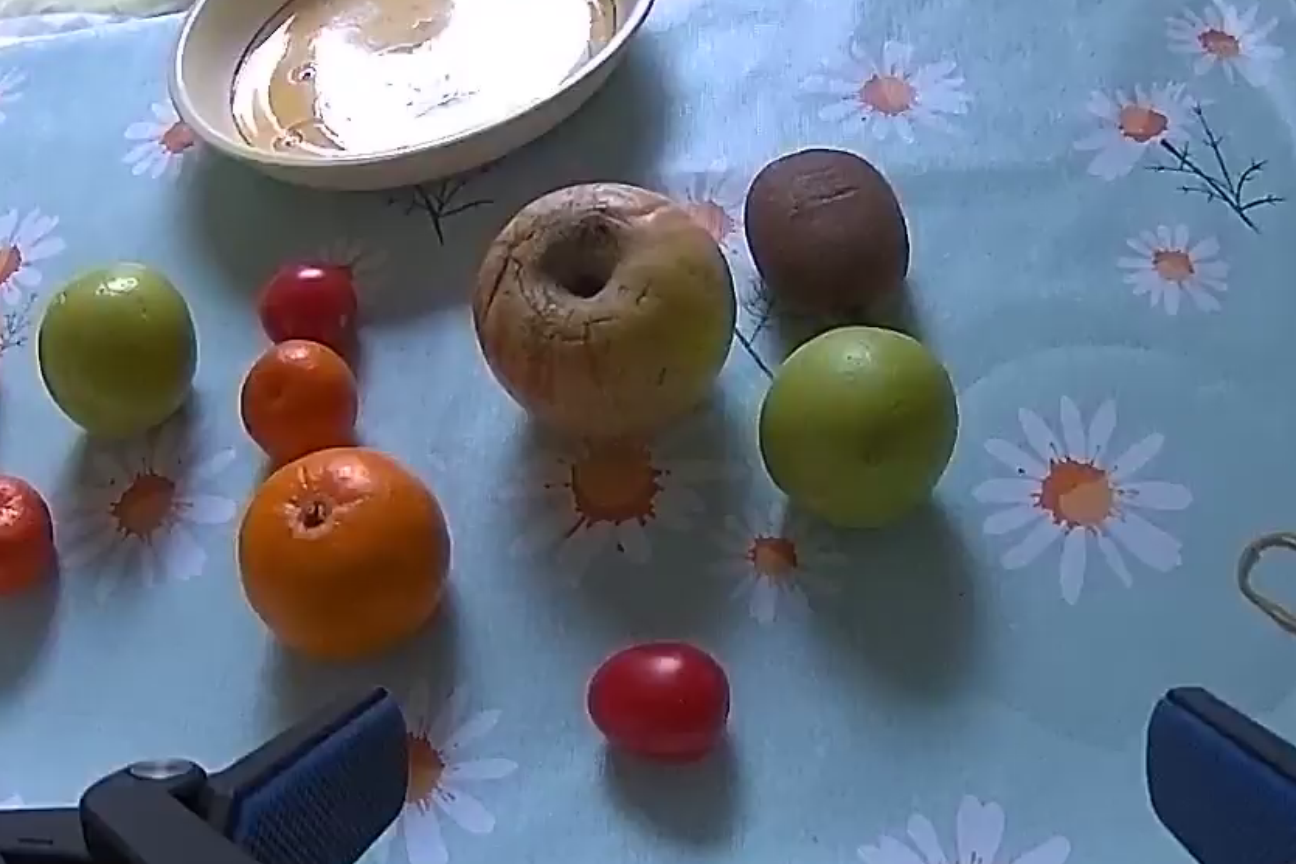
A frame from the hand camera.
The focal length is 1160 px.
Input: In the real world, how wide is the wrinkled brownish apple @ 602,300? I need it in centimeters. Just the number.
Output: 7.1
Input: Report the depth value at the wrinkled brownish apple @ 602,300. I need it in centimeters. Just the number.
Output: 30.0
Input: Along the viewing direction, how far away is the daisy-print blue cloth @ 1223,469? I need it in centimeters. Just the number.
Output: 33.2
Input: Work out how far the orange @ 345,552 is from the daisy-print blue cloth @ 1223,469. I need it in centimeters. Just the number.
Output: 25.1
